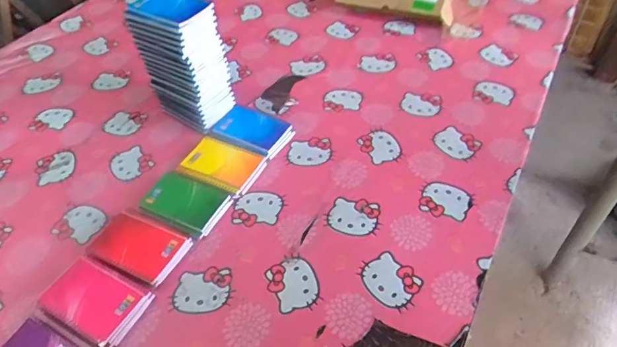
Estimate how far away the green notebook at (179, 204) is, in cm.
76.0
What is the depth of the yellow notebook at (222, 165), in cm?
81.3
